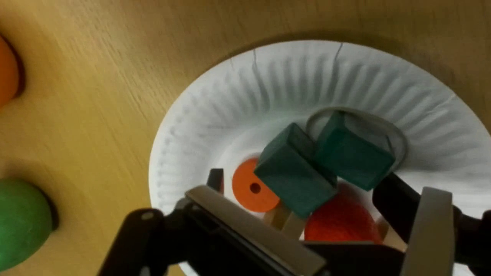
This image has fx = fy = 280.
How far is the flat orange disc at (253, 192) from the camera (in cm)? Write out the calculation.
Real span: about 3.8 cm
Edges: (239, 165), (264, 212)
Span in pixels = sqrt((264 - 239)^2 + (212 - 165)^2) = 53 px
Distance from the camera = focal length * real span / span in pixels = 280 * 3.8 / 53 = 20.1 cm
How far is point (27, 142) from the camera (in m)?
0.261
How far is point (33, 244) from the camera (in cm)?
25.8
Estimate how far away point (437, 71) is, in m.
0.150
